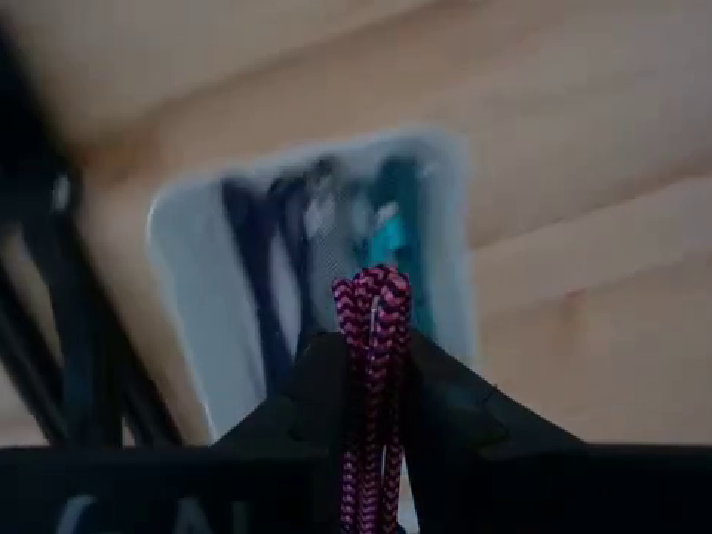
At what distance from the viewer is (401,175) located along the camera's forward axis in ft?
0.933

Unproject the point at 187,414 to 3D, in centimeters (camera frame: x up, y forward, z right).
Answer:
(-10.2, 32.3, -11.6)

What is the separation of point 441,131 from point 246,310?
0.527 feet

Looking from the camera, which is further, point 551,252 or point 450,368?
point 551,252

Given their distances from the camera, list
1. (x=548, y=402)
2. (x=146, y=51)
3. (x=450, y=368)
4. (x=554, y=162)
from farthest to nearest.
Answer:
(x=548, y=402) > (x=554, y=162) > (x=146, y=51) > (x=450, y=368)

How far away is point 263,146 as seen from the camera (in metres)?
0.276

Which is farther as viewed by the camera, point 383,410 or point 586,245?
point 586,245

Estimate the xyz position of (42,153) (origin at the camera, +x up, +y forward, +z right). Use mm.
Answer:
(62, 252, -172)

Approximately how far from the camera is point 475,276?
0.305 metres

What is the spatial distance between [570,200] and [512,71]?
83 millimetres

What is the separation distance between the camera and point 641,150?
0.941 feet

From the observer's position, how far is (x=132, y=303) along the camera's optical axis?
299mm

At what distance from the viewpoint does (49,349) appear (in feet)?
0.983

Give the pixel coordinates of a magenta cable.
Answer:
[371,349]

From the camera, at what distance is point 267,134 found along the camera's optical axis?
0.274 m

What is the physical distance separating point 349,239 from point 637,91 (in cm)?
18.2

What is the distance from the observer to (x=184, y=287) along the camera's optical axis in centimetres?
29.8

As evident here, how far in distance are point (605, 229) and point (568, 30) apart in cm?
11.7
